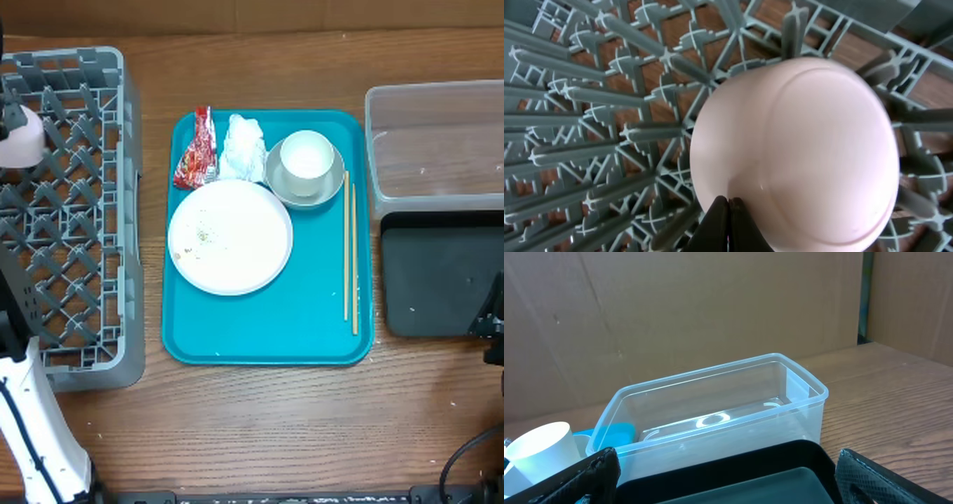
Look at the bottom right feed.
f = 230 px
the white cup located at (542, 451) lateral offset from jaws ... left by 239mm
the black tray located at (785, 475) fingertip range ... 242mm
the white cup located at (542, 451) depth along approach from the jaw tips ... 151mm
